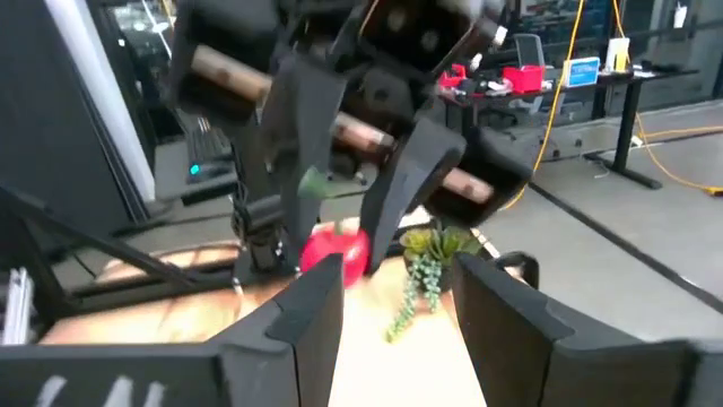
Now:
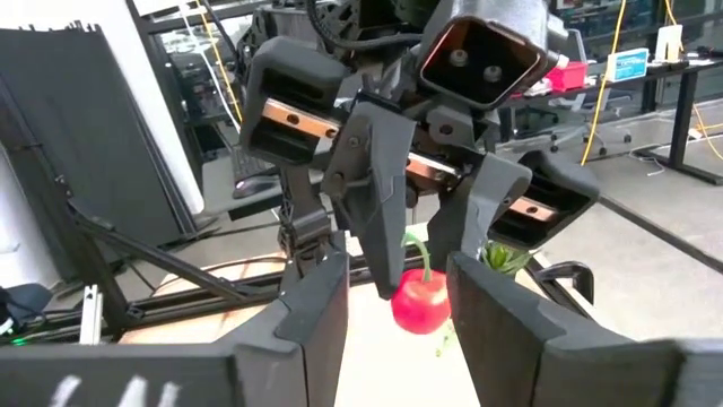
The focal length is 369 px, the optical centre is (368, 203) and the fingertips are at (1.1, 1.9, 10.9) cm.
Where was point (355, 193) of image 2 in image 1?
[286, 158]
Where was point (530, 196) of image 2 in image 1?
[465, 173]
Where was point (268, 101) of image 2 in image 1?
[197, 53]
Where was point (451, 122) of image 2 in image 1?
[386, 87]
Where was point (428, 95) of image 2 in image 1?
[365, 58]
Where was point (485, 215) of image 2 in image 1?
[412, 181]
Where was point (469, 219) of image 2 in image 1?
[395, 184]
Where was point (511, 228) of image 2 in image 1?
[450, 207]
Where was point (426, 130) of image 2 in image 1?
[362, 96]
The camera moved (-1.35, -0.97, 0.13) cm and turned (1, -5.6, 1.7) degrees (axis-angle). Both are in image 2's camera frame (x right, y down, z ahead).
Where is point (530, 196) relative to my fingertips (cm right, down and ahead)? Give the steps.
In image 1: (465, 173)
Lens distortion: small
Corrected for the turn = (465, 173) rotated by (-1, 5.6, -1.7) degrees = (504, 175)
Parallax in x = 504 - 530 = -26 px
Pixels from centre = 504 - 368 = 136 px
Depth = (focal length × move right - pixels from centre × move ahead) / parallax = (369 × (-1.35) - 136 × 0.13) / (-26) = (-498.15 - 17.68) / (-26) = -515.83 / (-26) = 19.8 cm
Right of the camera = (x - centre x) × depth / focal length = (530 - 368) × 19.8 / 369 = 8.7 cm
Down from the camera = (y - centre y) × depth / focal length = (196 - 203) × 19.8 / 369 = -0.4 cm
From the fingertips = (right, down, depth) - fingertips = (8.7, -0.4, 19.8) - (1.1, 1.9, 10.9) = (7.6, -2.3, 8.9) cm
Between the fingers? no
